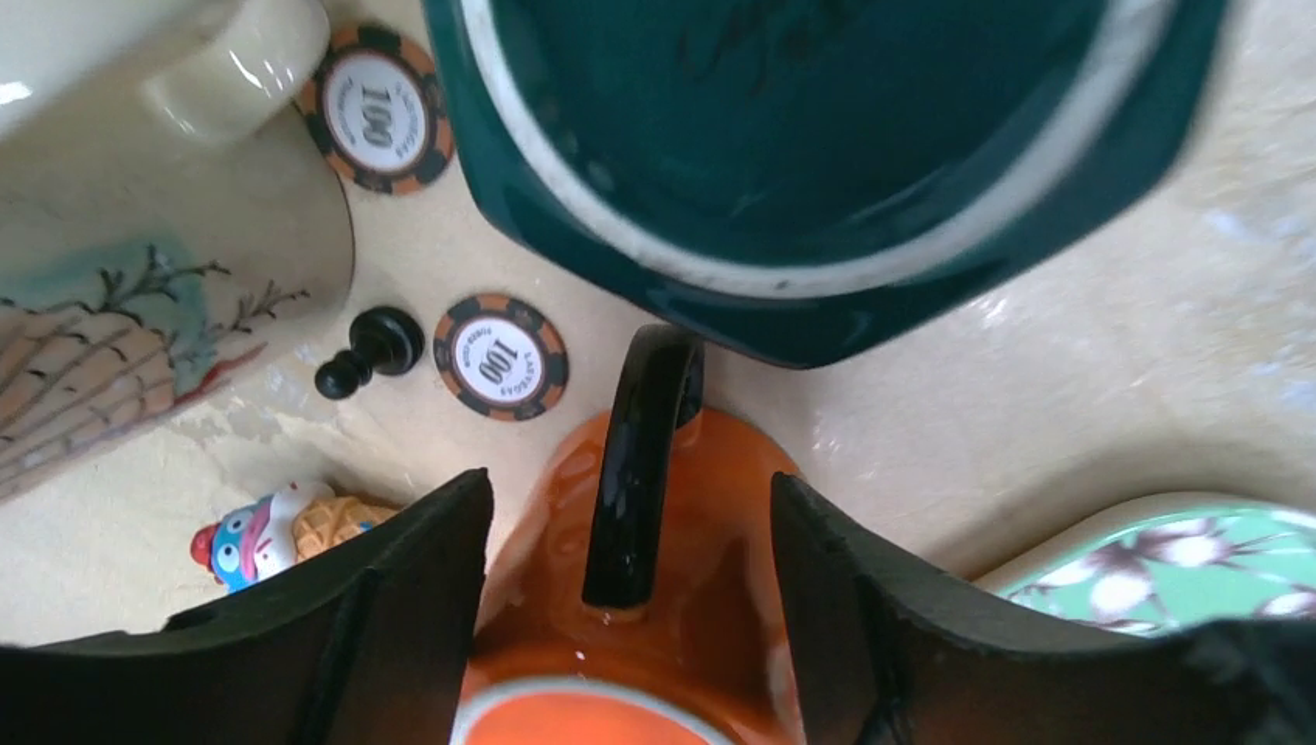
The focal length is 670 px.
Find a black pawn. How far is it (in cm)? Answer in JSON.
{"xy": [367, 351], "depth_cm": 18.4}
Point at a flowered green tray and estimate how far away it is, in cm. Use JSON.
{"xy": [1180, 567], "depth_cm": 18.0}
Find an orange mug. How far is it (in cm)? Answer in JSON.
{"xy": [722, 544], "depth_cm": 14.3}
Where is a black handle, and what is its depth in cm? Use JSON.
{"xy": [637, 435], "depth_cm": 11.4}
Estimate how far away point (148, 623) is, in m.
0.284
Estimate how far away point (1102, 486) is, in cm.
17.8
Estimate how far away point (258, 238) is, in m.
0.153
